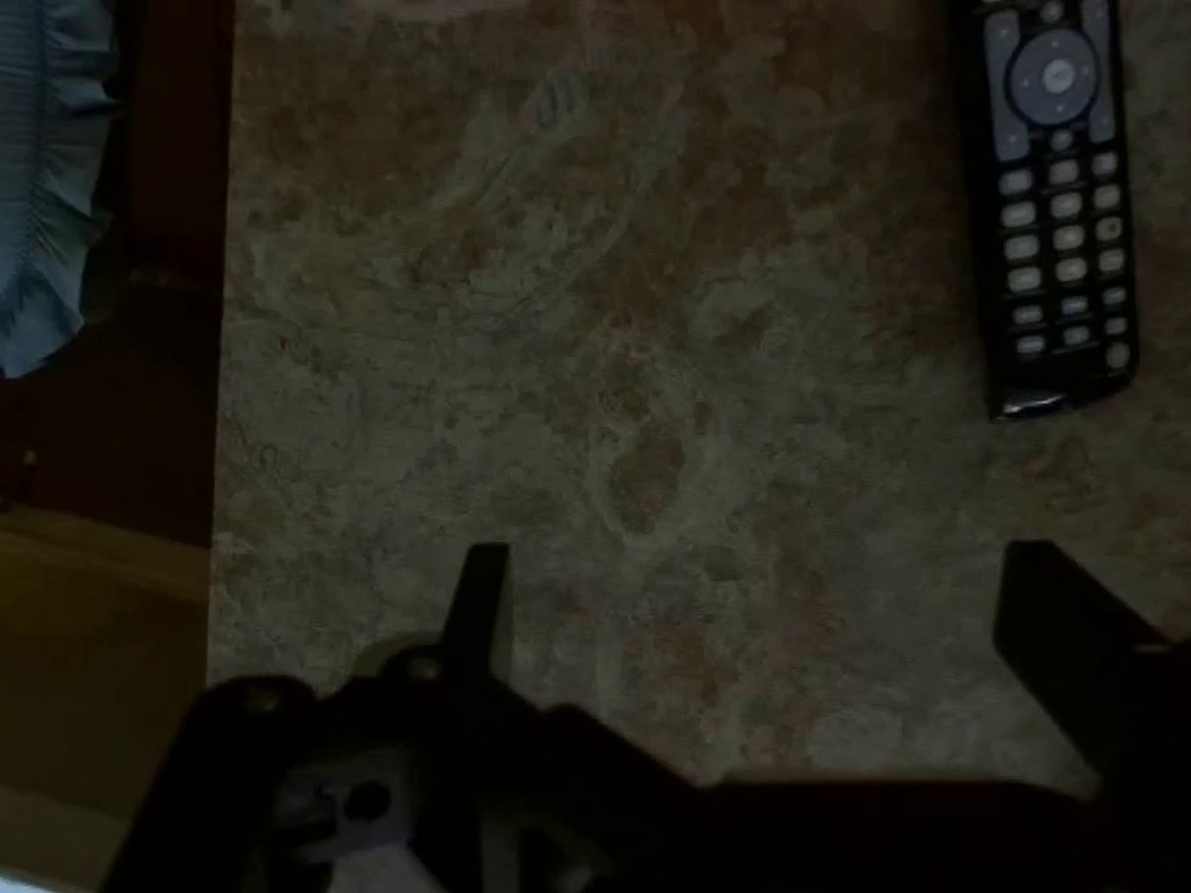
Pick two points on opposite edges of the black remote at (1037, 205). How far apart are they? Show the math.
Real size: about 4.6 cm
Edges: (971, 210), (1129, 199)
Size in pixels = sqrt((1129 - 971)^2 + (210 - 199)^2) = 158 px
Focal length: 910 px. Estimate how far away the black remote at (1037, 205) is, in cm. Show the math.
Distance from the camera = focal length * real size / size in pixels = 910 * 4.6 / 158 = 26.5 cm
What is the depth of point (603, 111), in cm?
31.4
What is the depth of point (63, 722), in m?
0.711
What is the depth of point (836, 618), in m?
0.349
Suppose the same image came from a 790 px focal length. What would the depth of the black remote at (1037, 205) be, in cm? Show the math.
Distance from the camera = focal length * real size / size in pixels = 790 * 4.6 / 158 = 23.0 cm
